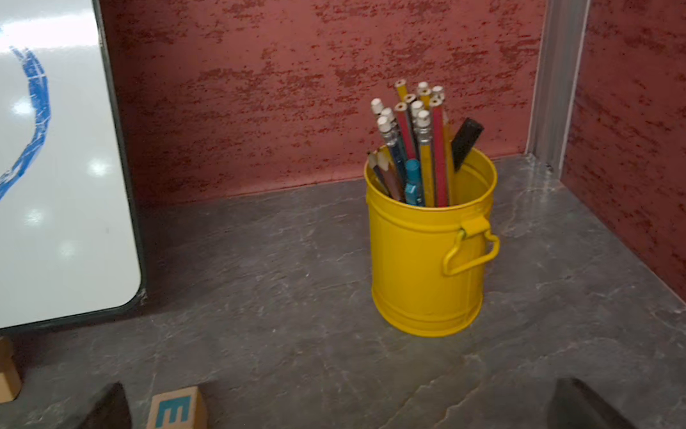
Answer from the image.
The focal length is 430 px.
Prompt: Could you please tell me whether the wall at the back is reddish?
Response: Yes, the wall at the back is reddish.

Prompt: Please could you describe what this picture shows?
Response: The picture shows a yellow metal bucket full of pencils standing on a grey surface, with part of a whiteboard on the left and a lettered wooden block near the front.

Prompt: What's the 3D distance the spot at pixel column 167, row 40 to the spot at pixel column 143, row 112? Give it in cm.
Response: It comes to 8.3 centimetres.

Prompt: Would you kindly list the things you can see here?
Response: I can see a yellow bucket, several pencils, a whiteboard and a small wooden block with a blue letter on it.

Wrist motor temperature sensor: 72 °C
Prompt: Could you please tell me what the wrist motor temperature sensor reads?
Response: The wrist motor temperature sensor reads 72 °C.

Prompt: The yellow pencil cup near column 429, row 253 and the spot at pixel column 62, row 144: distance? Give it in cm.
Response: Straight line: 26.4 centimetres.

Prompt: Checking: how far is the spot at pixel column 196, row 152 from the spot at pixel column 57, row 307? Give it in cm.
Response: They're about 23.4 centimetres apart.

